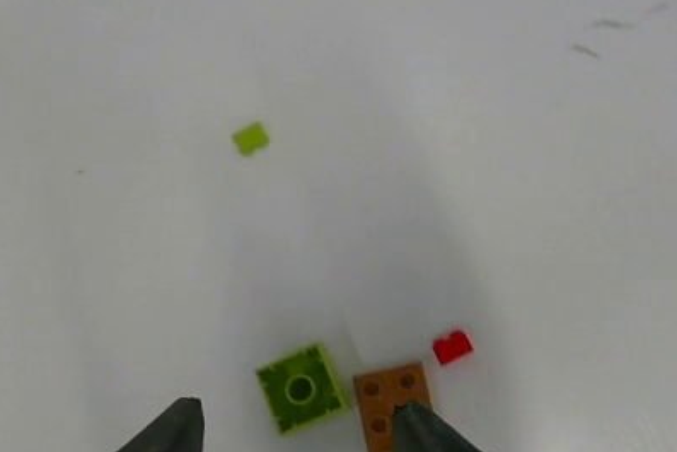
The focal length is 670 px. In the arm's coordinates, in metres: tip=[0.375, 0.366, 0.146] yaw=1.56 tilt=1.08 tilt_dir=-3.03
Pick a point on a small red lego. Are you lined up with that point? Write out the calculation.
Small red lego: pixel (451, 348)
Spot straight below the gripper: (377, 434)
Error right in the image ≈ 0.033 m
Error up in the image ≈ 0.037 m
Image right, in the arm's axes = (cos(yaw), sin(yaw)) = (cos(1.56), sin(1.56)) = (0.011, 1.000)
Image up, in the arm's axes = (-sin(yaw), cos(yaw)) = (-1.000, 0.011)
Move = error right × image right + error up × image up = 0.033 × (0.011, 1.000) + 0.037 × (-1.000, 0.011) = (-0.037, 0.033) m
Goal = tip + move = (0.375, 0.366) + (-0.037, 0.033) = (0.338, 0.399) m
Length of the move = √((-0.037)² + 0.033²) = 0.050 m
Lined up (within 0.02 m)? 0.050 ≥ 0.02, so no
